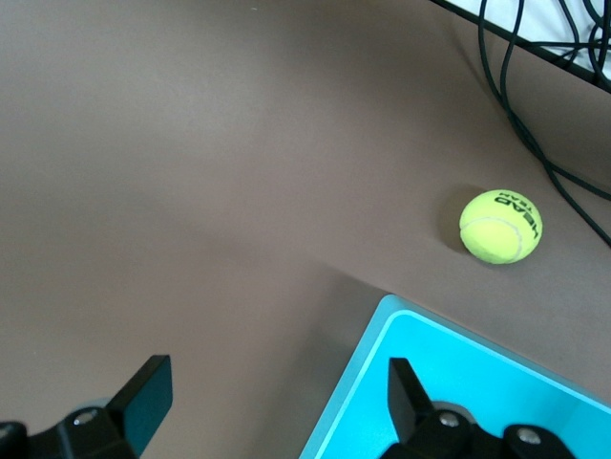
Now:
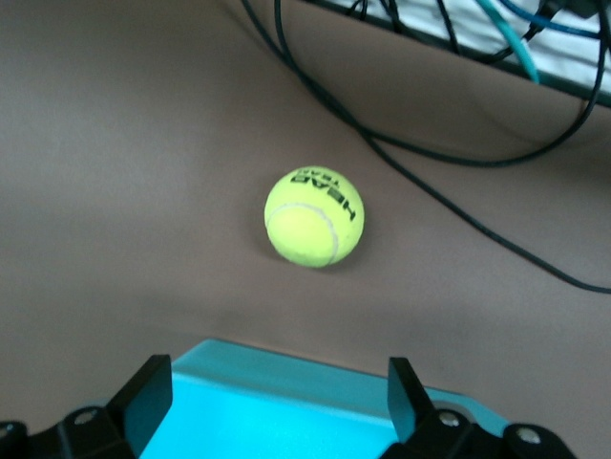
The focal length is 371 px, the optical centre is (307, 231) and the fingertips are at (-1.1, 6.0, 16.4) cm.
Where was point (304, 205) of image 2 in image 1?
[504, 221]
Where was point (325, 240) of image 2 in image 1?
[512, 248]
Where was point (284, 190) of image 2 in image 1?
[488, 206]
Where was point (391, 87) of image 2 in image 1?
[579, 130]
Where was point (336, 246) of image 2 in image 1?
[518, 253]
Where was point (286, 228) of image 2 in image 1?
[485, 234]
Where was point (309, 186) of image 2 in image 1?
[510, 208]
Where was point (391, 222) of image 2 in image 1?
[549, 240]
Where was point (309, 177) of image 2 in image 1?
[510, 201]
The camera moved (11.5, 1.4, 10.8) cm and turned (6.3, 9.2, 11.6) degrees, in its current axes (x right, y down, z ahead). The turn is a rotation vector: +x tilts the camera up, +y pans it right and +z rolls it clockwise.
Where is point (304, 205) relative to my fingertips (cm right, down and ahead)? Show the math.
Match in image 1: (504, 221)
Lens distortion: small
Corrected for the turn = (504, 221) rotated by (-6.3, -9.2, -11.6) degrees = (432, 230)
Parallax in x = 432 − 304 = 128 px
Pixels from centre = 432 − 307 = 125 px
Depth = (focal length × move right − pixels from centre × move ahead) / parallax = (371 × 11.5 − 125 × 10.8) / 128 = (4266.5 − 1350) / 128 = 2916.5 / 128 = 22.8 cm
Right of the camera = (x − centre x) × depth / focal length = (304 − 307) × 22.8 / 371 = -0.2 cm
Down from the camera = (y − centre y) × depth / focal length = (205 − 231) × 22.8 / 371 = -1.6 cm
Offset = (right, down, depth) − fingertips = (-0.2, -1.6, 22.8) − (-1.1, 6.0, 16.4) = (0.9, -7.6, 6.4) cm
If I closed now, would that point be between the fingertips? no
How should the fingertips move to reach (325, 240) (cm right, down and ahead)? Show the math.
Match in image 1: (512, 248)
Lens distortion: small
Corrected for the turn = (512, 248) rotated by (-6.3, -9.2, -11.6) degrees = (444, 253)
Parallax in x = 444 − 325 = 119 px
Pixels from centre = 444 − 307 = 137 px
Depth = (focal length × move right − pixels from centre × move ahead) / parallax = (371 × 11.5 − 137 × 10.8) / 119 = (4266.5 − 1479.6) / 119 = 2786.9 / 119 = 23.4 cm
Right of the camera = (x − centre x) × depth / focal length = (325 − 307) × 23.4 / 371 = 1.1 cm
Down from the camera = (y − centre y) × depth / focal length = (240 − 231) × 23.4 / 371 = 0.6 cm
Offset = (right, down, depth) − fingertips = (1.1, 0.6, 23.4) − (-1.1, 6.0, 16.4) = (2.2, -5.4, 7.0) cm
If I closed now, would that point be between the fingertips? no
